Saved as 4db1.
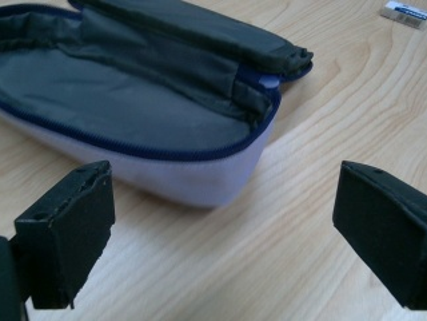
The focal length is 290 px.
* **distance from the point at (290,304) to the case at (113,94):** 190 millimeters
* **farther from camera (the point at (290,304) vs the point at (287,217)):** The point at (287,217)
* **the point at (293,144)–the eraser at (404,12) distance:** 227 millimeters
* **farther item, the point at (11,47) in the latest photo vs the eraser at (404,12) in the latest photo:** The eraser at (404,12) in the latest photo
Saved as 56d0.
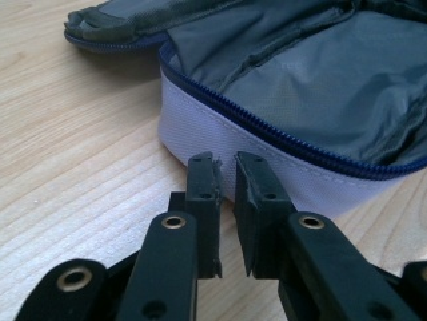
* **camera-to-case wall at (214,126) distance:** 94 millimeters
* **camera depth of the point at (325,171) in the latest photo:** 94 millimeters
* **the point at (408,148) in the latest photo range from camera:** 148 millimeters
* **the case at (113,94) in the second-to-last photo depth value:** 228 millimeters
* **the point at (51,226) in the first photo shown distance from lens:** 61 millimeters
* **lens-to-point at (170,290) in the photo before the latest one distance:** 150 millimeters
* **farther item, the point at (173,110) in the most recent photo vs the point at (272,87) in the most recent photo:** The point at (272,87) in the most recent photo
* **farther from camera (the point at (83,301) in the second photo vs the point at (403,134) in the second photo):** The point at (403,134) in the second photo
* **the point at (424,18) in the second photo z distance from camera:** 223 millimeters
